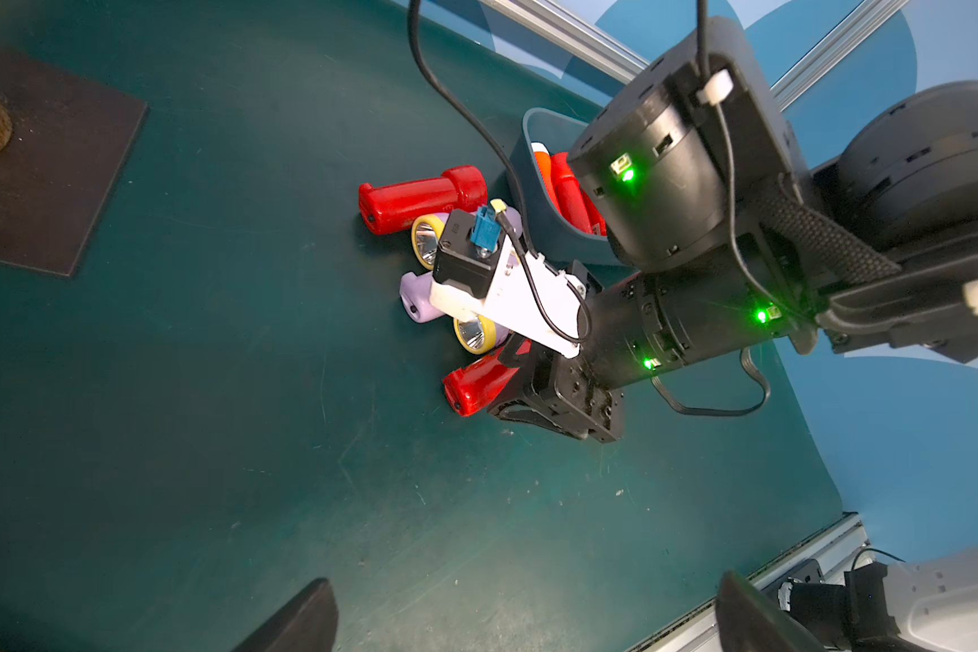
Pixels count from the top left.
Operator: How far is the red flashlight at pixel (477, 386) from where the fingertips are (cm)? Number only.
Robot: 21.4
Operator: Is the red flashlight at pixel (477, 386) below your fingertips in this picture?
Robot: nope
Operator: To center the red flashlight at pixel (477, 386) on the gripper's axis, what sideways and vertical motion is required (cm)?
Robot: 4.0 left / 7.1 down
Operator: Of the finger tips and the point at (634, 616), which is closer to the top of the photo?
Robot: the finger tips
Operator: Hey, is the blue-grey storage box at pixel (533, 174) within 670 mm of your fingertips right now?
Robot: yep
